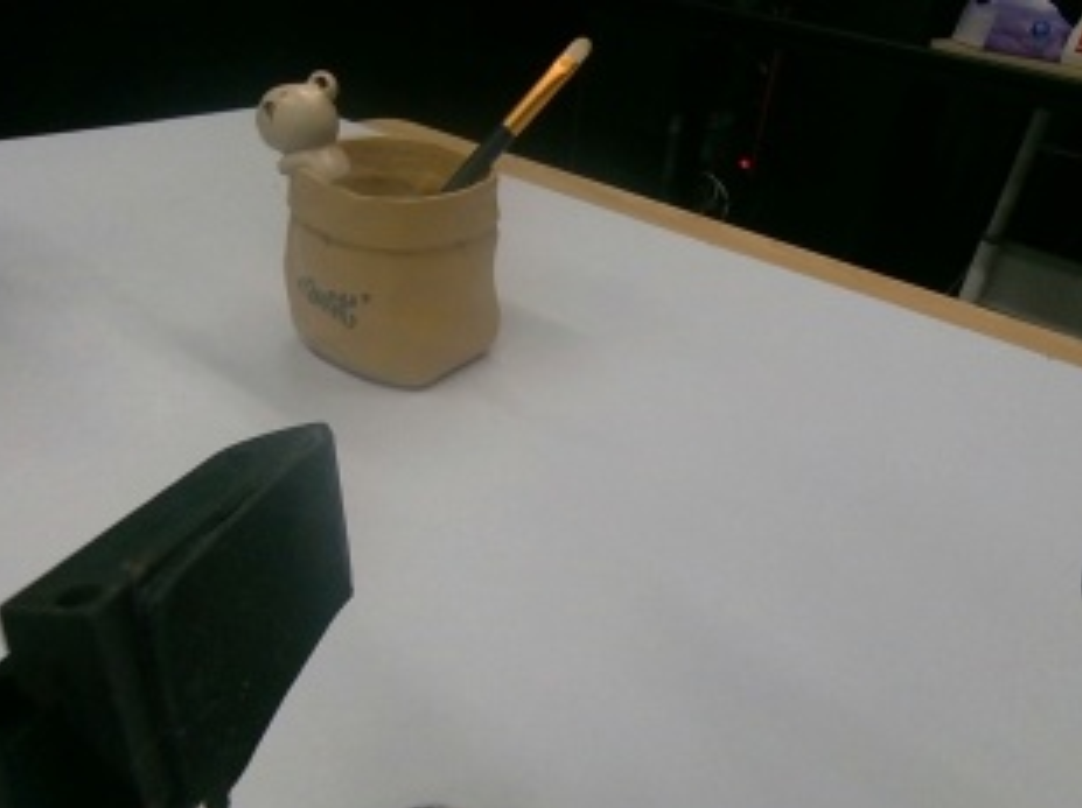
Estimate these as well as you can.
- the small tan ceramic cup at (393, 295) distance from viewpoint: 0.27 m
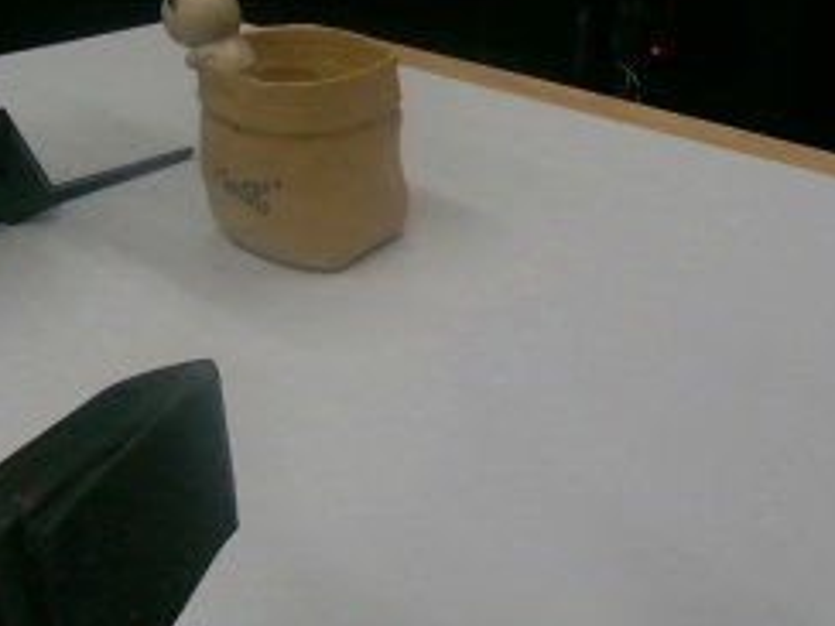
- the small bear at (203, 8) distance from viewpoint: 0.26 m
